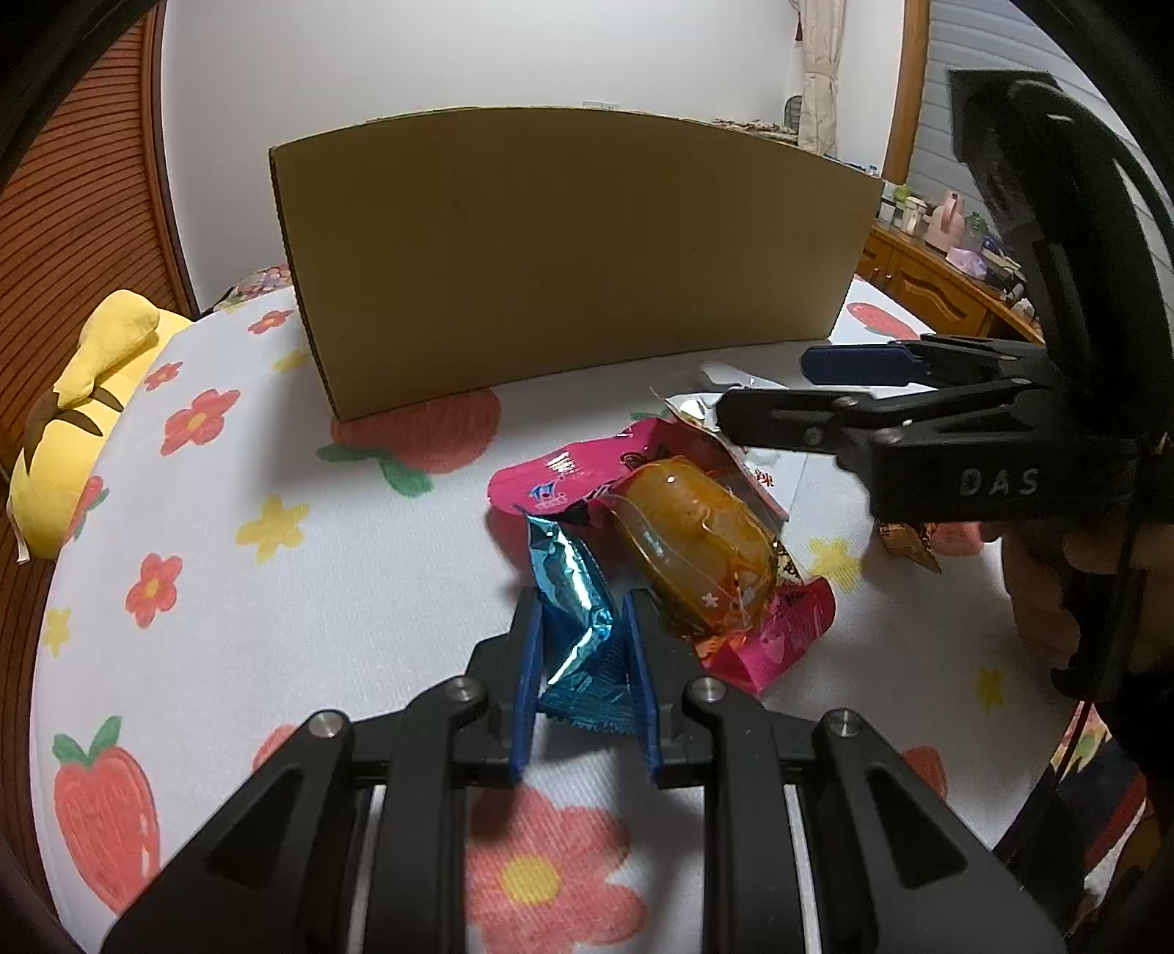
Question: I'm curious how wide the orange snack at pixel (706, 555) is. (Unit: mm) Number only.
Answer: 32

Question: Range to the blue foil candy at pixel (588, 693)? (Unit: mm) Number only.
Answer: 94

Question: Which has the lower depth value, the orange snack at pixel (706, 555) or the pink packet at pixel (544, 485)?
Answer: orange snack

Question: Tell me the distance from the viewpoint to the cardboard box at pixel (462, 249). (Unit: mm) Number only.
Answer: 143

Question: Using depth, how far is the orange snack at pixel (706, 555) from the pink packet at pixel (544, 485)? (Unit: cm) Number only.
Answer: 5.8

